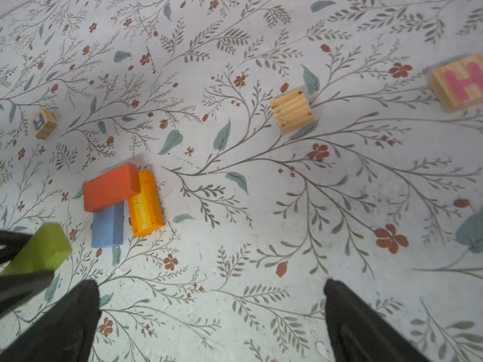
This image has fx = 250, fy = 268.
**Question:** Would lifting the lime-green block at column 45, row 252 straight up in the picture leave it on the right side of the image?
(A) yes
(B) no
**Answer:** (B)

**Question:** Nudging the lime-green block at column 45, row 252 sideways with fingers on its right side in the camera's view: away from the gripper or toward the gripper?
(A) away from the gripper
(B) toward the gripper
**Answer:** (A)

